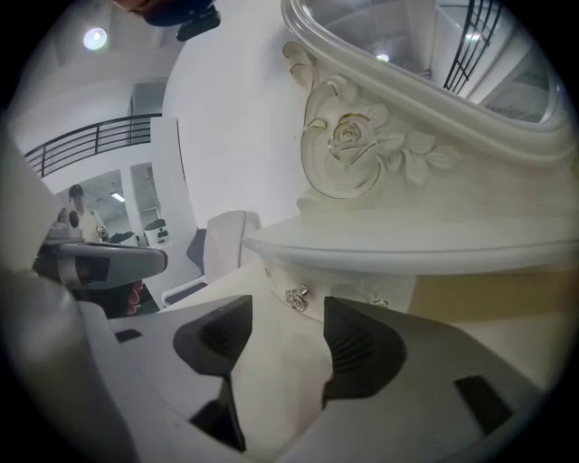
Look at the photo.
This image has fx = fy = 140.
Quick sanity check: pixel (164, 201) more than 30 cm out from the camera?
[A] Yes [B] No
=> [A] Yes
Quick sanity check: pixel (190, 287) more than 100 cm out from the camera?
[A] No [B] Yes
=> [A] No
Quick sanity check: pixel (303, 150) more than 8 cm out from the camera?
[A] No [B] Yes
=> [B] Yes
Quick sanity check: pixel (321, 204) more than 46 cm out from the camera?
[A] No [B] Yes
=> [A] No
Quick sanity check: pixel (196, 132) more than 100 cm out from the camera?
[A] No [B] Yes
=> [A] No
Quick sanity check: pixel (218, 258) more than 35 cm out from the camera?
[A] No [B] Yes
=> [B] Yes
